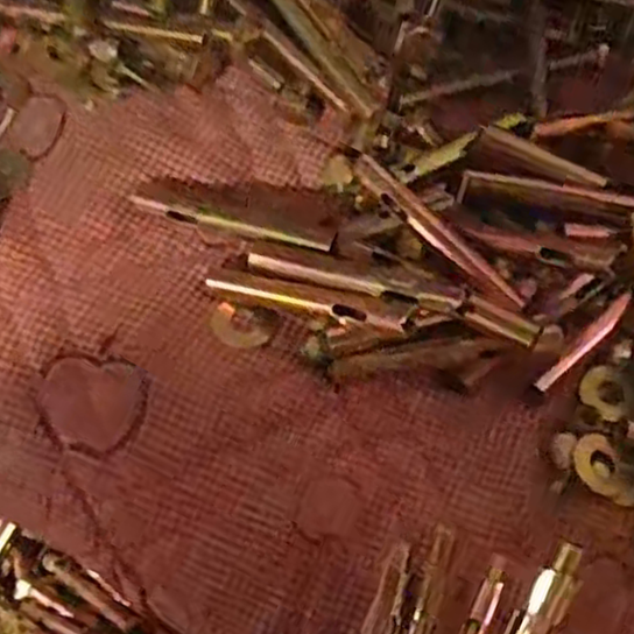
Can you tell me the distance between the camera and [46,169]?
36.6cm

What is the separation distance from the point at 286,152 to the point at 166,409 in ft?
0.43

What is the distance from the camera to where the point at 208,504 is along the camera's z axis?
0.31 m

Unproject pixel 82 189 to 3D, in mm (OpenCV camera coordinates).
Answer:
(-94, -50, 359)

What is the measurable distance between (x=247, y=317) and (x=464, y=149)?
0.371ft

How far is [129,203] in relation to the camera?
358mm

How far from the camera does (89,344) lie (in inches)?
12.73

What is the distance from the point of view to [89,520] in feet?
1.02

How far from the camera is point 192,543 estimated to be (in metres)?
0.31

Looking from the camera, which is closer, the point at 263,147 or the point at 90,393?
the point at 90,393

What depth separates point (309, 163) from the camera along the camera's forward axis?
1.245 ft

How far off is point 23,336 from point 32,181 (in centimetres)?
6.9

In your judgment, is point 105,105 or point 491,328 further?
point 105,105

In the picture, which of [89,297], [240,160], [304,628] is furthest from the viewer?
[240,160]

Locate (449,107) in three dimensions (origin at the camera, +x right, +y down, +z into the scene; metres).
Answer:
(0.057, -0.089, 0.381)

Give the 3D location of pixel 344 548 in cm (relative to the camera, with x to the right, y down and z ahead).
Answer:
(1.0, 8.3, 30.4)

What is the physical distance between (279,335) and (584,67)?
18.9 centimetres

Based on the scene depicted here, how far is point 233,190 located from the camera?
0.37 meters

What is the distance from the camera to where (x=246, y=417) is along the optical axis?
0.32m

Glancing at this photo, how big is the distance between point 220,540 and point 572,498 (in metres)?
0.13

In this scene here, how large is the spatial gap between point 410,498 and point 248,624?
7.4 cm

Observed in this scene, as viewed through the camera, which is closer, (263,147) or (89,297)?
(89,297)

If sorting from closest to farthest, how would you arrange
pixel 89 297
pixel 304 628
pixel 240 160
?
pixel 304 628 < pixel 89 297 < pixel 240 160
